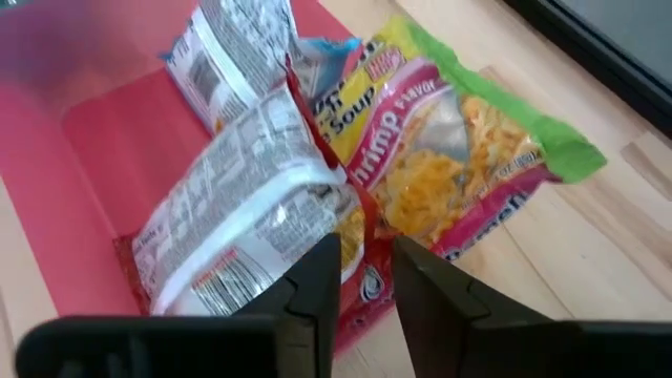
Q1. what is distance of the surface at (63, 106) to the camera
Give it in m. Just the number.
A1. 0.24

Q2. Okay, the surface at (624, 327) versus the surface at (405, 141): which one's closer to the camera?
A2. surface at (624, 327)

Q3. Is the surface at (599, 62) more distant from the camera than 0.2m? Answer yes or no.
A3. Yes.

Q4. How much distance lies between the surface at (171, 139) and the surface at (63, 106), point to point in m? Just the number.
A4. 0.08

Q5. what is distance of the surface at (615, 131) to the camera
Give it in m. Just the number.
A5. 0.27

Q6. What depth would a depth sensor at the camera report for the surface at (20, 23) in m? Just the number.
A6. 0.20

